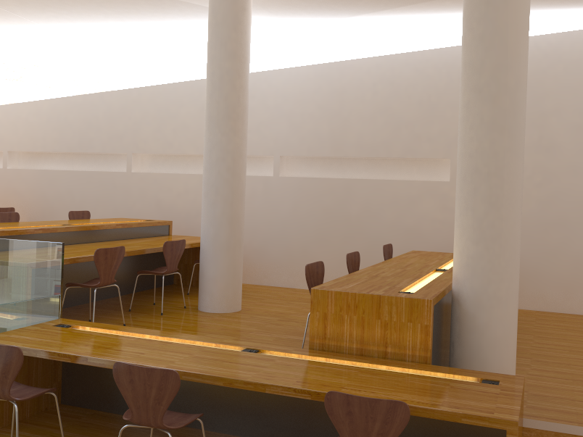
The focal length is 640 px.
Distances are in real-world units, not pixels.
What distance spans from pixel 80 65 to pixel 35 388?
6504 mm

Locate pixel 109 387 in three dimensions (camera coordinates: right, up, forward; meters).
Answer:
(-1.26, -1.17, 4.55)

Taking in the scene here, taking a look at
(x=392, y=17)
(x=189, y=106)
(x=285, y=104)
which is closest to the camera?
(x=392, y=17)

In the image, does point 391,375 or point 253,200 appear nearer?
point 391,375

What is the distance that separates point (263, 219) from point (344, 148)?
1387 millimetres

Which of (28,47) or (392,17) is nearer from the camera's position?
(392,17)

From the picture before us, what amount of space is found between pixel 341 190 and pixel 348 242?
0.63m

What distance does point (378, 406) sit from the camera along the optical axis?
2.81 m

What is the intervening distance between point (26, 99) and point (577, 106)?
7629 mm

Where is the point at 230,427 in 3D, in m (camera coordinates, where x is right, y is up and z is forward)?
(-0.39, -1.35, 4.20)

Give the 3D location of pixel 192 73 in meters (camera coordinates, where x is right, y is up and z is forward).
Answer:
(-1.33, 1.95, 8.62)

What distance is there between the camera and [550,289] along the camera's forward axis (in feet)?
22.6

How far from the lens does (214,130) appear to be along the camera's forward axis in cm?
623

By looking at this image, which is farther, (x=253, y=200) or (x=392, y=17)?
(x=253, y=200)

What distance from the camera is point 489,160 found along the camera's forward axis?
400 cm

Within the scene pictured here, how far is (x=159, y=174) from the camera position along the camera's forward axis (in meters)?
8.71

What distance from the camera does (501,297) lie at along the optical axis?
403 cm

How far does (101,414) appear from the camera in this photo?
4.52 meters

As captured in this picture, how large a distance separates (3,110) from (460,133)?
7801 millimetres

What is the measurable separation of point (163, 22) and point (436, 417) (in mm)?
6539

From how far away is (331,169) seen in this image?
8016 millimetres

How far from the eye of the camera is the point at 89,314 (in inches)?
224

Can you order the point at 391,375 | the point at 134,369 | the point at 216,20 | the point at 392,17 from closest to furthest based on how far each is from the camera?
the point at 134,369, the point at 391,375, the point at 216,20, the point at 392,17
